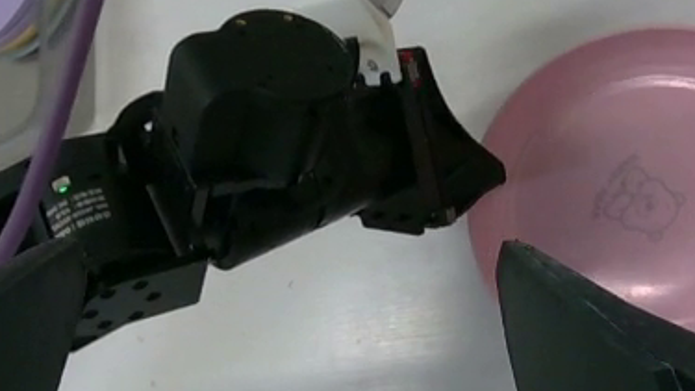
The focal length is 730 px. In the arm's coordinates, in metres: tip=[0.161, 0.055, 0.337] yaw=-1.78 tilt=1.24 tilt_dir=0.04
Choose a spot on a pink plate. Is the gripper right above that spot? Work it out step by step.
Pink plate: pixel (679, 167)
Going straight down, the gripper lands at: (652, 336)
Offset right in the picture ≈ 0.025 m
Offset up in the picture ≈ 0.092 m
Picture right, in the arm's axes = (cos(yaw), sin(yaw)) = (cos(-1.78), sin(-1.78)) = (-0.208, -0.978)
Picture up, in the arm's axes = (-sin(yaw), cos(yaw)) = (0.978, -0.208)
Move = offset right × picture right + offset up × picture up = 0.025 × (-0.208, -0.978) + 0.092 × (0.978, -0.208) = (0.085, -0.044) m
New position = tip + move = (0.161, 0.055) + (0.085, -0.044) = (0.246, 0.011) m
Distance to move = √(0.085² + (-0.044)²) = 0.096 m
Lined up (within 0.02 m)? 0.096 ≥ 0.02, so no
